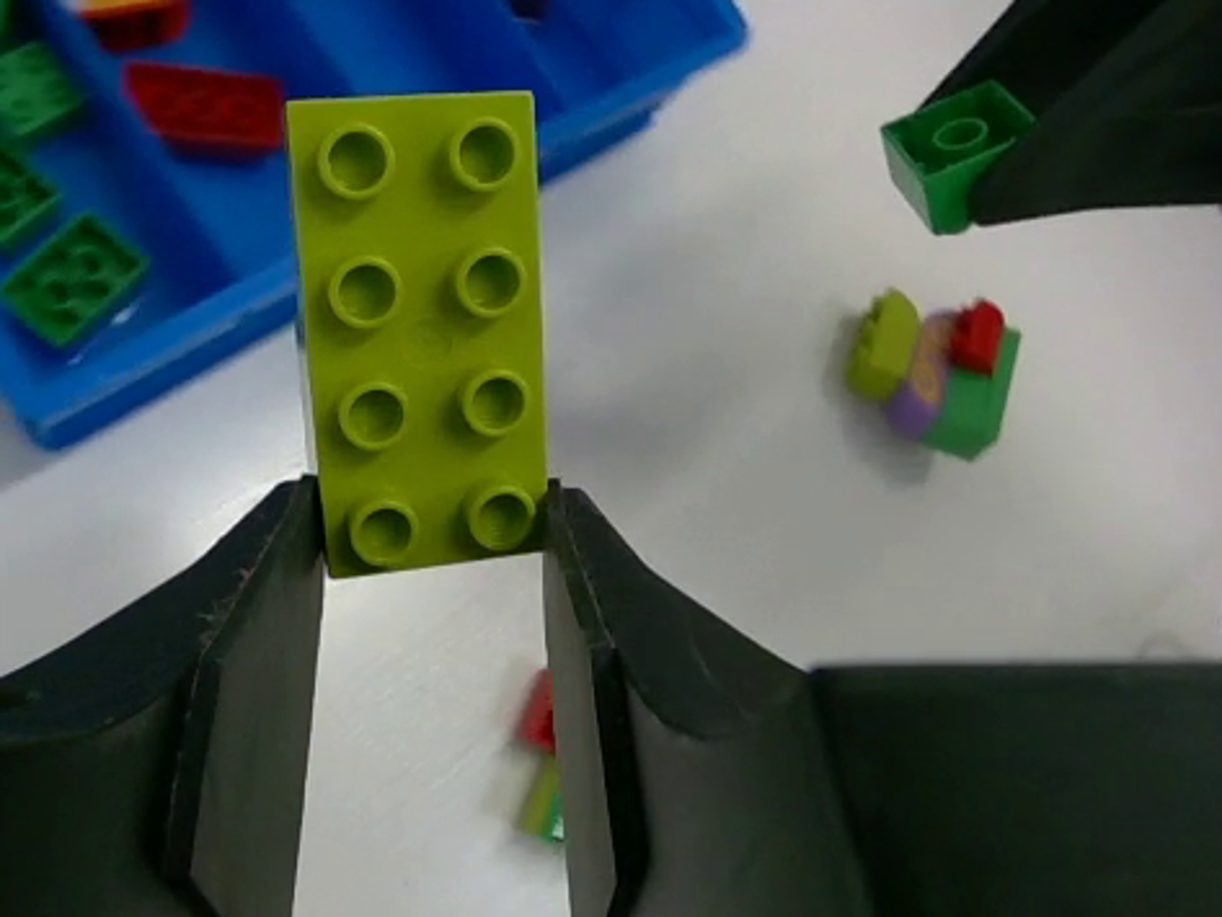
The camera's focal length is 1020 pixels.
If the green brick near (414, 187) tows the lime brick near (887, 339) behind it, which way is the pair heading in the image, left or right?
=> left
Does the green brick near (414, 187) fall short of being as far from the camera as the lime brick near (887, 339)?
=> yes
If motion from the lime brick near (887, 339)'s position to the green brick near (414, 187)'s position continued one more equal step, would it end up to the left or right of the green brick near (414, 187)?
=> left
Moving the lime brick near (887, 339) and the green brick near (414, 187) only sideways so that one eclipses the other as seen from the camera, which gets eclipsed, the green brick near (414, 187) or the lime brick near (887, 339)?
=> the lime brick
